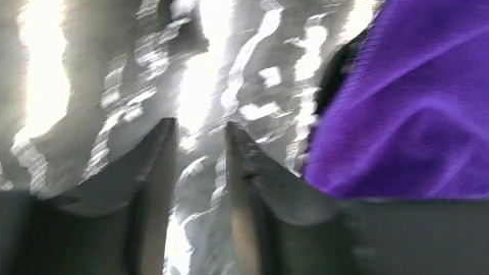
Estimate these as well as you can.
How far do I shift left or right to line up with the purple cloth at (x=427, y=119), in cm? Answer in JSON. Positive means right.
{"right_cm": 12.7}
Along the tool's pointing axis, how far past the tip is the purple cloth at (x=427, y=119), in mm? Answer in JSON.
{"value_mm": 46}
